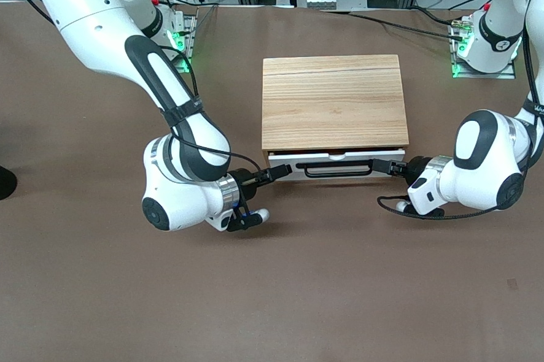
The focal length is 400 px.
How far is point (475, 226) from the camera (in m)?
1.099
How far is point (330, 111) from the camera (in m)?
0.969
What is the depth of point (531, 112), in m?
0.746
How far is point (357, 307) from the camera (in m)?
1.033
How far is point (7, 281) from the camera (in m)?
1.053
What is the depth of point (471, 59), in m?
1.252
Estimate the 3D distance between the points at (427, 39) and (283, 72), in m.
0.571
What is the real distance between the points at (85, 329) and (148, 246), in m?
0.252
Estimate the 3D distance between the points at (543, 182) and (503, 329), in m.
0.438
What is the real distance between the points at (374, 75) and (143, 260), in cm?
77.1
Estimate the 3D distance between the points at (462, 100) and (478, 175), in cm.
61.1
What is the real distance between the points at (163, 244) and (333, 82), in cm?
62.2
